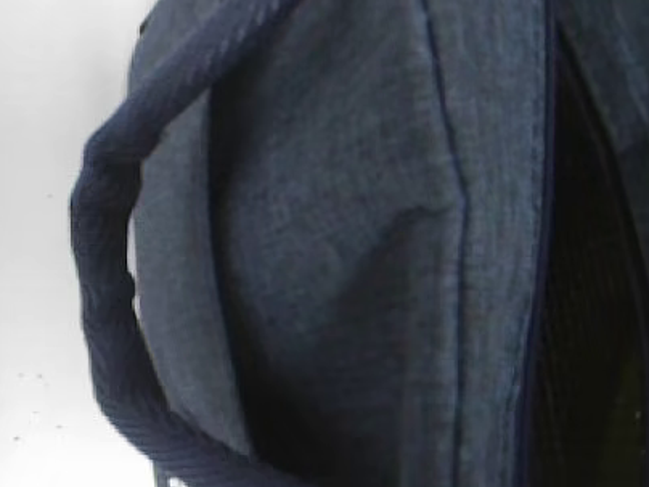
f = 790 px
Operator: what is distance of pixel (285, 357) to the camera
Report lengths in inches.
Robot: roughly 5.8 in
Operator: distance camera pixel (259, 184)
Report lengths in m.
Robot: roughly 0.148 m
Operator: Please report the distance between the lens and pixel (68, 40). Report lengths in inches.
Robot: roughly 12.4 in
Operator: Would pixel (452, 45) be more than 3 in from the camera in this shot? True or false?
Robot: true
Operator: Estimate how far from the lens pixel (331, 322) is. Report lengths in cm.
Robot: roughly 13.4 cm
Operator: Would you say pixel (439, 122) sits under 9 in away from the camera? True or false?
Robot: true
